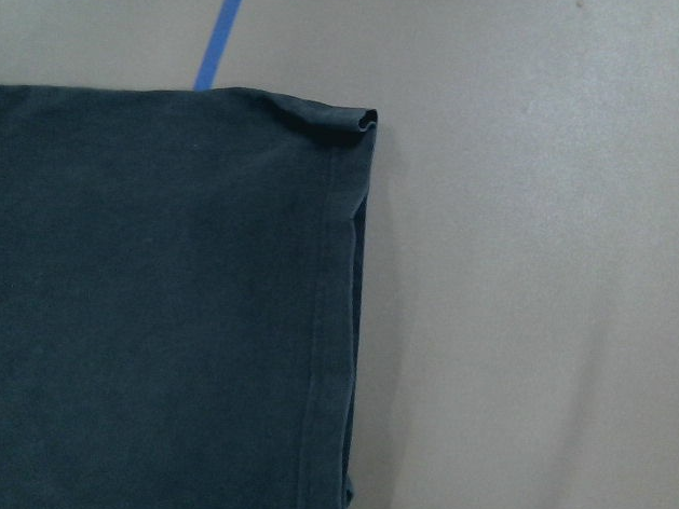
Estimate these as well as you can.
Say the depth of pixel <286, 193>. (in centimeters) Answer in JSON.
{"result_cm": 26.1}

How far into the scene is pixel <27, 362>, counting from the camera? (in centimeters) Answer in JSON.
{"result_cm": 25.8}

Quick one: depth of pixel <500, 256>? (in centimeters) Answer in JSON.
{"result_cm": 25.3}

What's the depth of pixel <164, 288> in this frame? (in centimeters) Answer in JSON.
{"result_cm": 25.7}

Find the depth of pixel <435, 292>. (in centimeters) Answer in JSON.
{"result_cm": 25.3}

